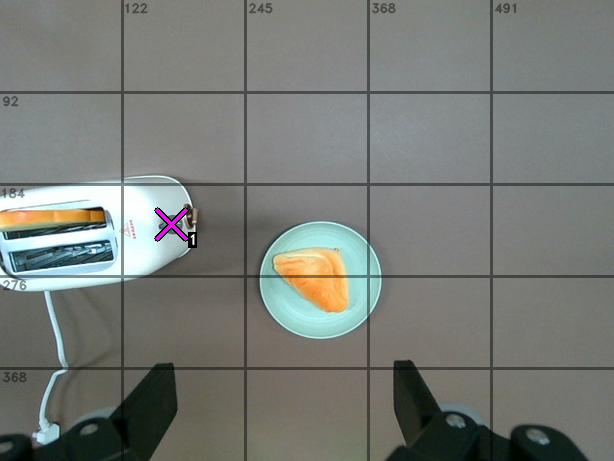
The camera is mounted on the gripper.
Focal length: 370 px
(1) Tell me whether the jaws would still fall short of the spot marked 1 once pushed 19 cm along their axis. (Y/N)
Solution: Y
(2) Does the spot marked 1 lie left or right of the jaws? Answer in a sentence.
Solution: Relative to the gripper, the spot marked 1 is on the left.
